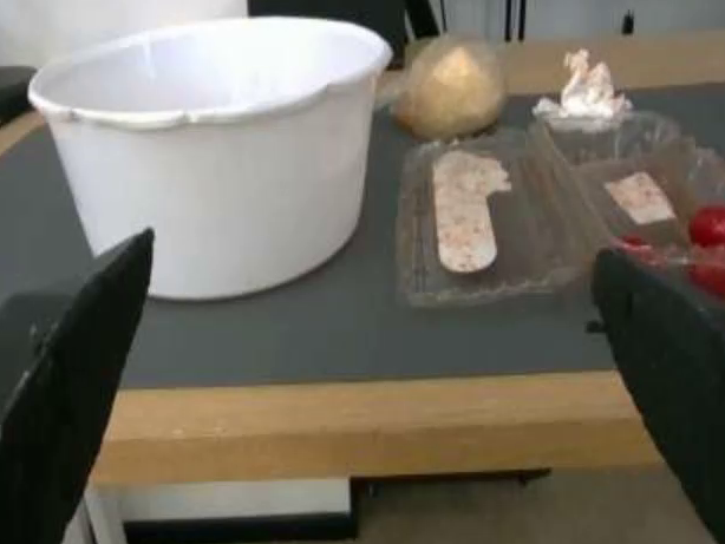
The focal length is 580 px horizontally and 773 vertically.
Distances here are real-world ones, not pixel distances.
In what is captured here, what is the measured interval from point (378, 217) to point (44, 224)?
0.828 feet

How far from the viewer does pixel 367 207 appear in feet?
1.403

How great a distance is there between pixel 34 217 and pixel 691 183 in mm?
470

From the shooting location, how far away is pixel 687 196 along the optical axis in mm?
379

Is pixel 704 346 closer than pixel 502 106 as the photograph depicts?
Yes

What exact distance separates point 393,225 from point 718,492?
31.5 cm

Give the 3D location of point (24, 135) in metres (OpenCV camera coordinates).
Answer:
(-0.368, -0.112, 0.601)

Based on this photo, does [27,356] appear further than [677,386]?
No

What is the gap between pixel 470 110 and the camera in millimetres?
520

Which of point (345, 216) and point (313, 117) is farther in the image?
point (345, 216)

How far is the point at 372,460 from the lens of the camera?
26.5 centimetres

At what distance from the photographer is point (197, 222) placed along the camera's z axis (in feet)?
1.003

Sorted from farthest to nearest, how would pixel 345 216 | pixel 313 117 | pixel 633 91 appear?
pixel 633 91 → pixel 345 216 → pixel 313 117

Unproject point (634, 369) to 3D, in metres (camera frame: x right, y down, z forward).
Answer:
(0.052, 0.014, 0.115)

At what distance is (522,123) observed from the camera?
0.564 metres

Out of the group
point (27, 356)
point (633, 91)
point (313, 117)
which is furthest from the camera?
point (633, 91)

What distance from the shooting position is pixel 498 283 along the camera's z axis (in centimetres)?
33.5

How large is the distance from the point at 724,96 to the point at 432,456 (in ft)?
1.680

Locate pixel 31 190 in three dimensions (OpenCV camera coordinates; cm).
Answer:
(-28.3, -5.2, 47.2)

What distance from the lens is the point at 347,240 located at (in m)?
0.388

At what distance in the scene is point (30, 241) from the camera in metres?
0.401

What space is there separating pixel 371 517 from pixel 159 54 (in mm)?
970

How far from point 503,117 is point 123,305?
524 mm
